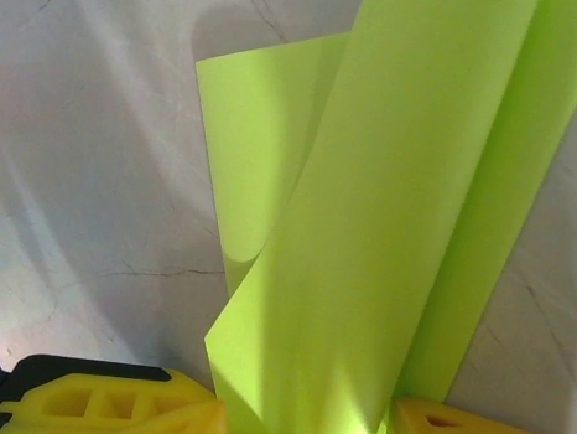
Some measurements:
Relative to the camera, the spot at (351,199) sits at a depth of 8.1 cm.
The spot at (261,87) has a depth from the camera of 9.3 cm.
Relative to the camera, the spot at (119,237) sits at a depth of 14.8 cm.
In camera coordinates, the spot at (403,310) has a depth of 7.9 cm.
